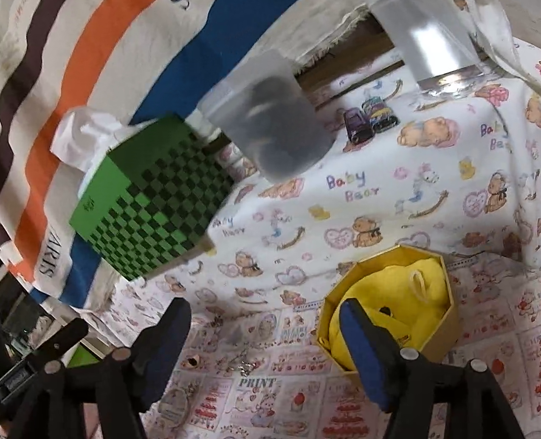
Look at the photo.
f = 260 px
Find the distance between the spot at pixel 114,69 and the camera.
9.6 inches, roughly.

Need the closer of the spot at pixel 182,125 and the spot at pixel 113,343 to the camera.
Going with the spot at pixel 182,125.

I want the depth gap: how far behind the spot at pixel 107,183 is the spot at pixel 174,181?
Something like 1.6 inches.

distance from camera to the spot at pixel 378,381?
I'd estimate 2.6 inches.

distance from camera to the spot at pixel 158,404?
That's 11.0 inches.

